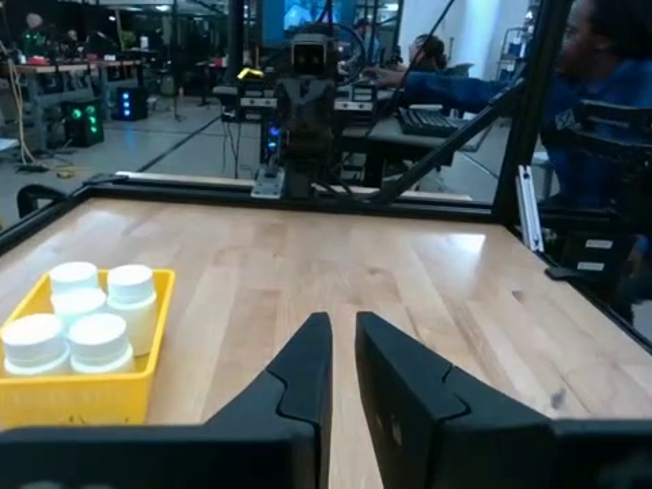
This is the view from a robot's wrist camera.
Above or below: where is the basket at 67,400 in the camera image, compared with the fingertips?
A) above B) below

B)

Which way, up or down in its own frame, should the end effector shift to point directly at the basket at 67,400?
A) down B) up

A)

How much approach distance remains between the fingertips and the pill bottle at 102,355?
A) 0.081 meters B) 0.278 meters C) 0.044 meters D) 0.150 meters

D)

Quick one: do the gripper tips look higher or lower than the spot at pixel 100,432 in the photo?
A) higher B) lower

A)

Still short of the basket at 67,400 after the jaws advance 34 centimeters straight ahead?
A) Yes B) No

B)

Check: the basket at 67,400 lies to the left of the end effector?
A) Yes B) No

A)

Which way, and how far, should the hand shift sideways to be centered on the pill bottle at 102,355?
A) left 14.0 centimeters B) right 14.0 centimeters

A)

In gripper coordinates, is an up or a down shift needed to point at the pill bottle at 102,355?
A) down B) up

A)

